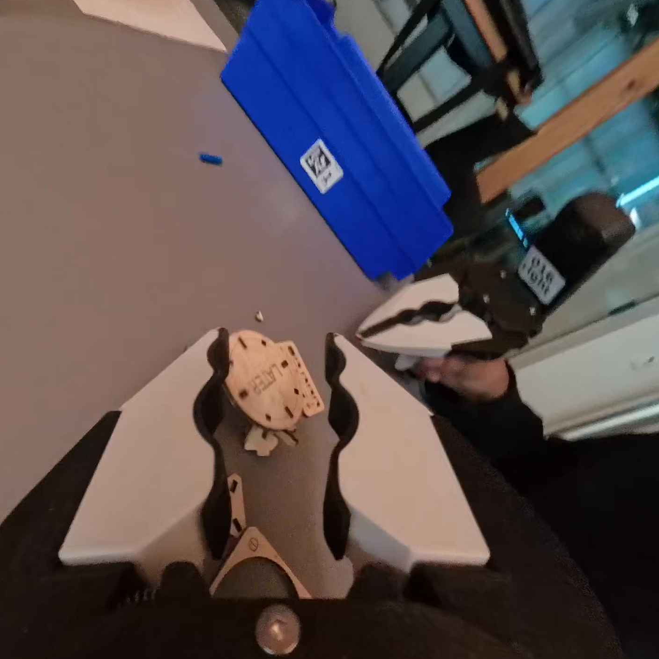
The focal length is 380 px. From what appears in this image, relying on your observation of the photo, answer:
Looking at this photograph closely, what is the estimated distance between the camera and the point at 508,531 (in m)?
0.067

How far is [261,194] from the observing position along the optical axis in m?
0.353

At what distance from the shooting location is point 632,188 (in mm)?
4904

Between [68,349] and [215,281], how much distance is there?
10.9 centimetres

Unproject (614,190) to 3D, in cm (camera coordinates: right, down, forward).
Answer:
(309.0, -147.6, 488.3)

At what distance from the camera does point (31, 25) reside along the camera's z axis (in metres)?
0.221

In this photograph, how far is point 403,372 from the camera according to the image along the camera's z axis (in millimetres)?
405

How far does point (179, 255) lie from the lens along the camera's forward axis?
0.735 feet

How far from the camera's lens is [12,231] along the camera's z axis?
0.487ft

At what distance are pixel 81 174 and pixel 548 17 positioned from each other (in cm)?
700.0

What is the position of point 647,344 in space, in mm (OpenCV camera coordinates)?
(1991, 131, 2713)

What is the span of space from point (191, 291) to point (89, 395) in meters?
0.093

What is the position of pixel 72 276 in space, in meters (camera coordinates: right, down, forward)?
(-0.118, -0.023, 0.160)

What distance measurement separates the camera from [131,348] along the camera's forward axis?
16.6 cm

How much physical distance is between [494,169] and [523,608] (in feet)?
9.580

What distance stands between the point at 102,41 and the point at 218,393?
0.306 m

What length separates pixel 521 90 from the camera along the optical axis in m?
1.447
